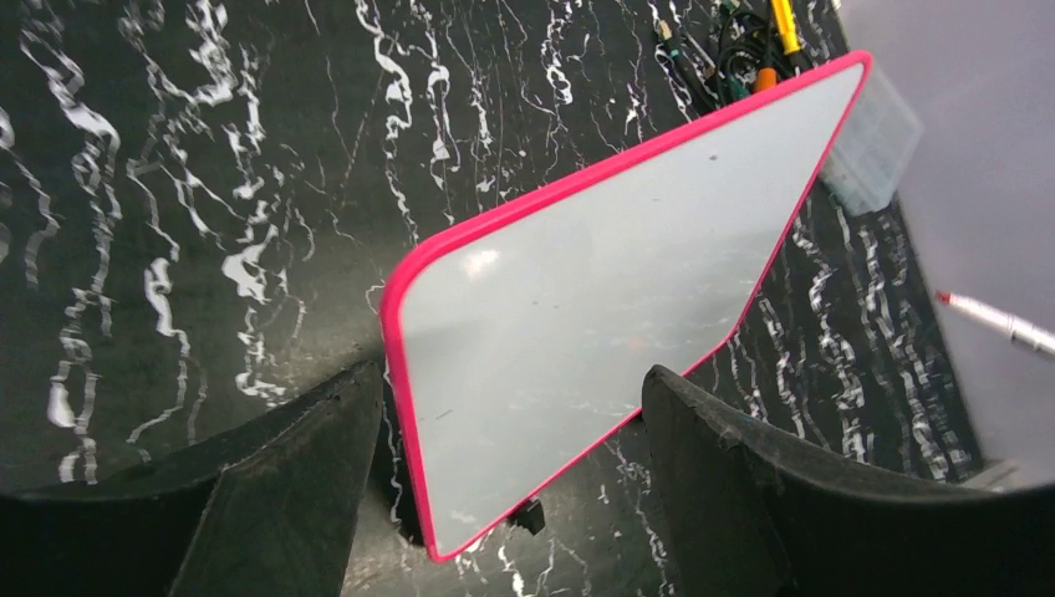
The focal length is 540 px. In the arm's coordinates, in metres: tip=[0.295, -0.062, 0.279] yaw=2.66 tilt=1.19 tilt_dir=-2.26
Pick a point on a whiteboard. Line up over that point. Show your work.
Whiteboard: at (591, 282)
Where the gripper would land: (418, 392)
Error right in the picture ≈ 0.085 m
Error up in the picture ≈ 0.059 m
Picture right, in the arm's axes = (cos(yaw), sin(yaw)) = (cos(2.66), sin(2.66)) = (-0.886, 0.463)
Picture up, in the arm's axes = (-sin(yaw), cos(yaw)) = (-0.463, -0.886)
Move = error right × picture right + error up × picture up = 0.085 × (-0.886, 0.463) + 0.059 × (-0.463, -0.886) = (-0.103, -0.013) m
Goal = tip + move = (0.295, -0.062) + (-0.103, -0.013) = (0.192, -0.075) m
Distance to move = √((-0.103)² + (-0.013)²) = 0.104 m
Lined up to begin with (within 0.02 m)? 0.104 ≥ 0.02, so no
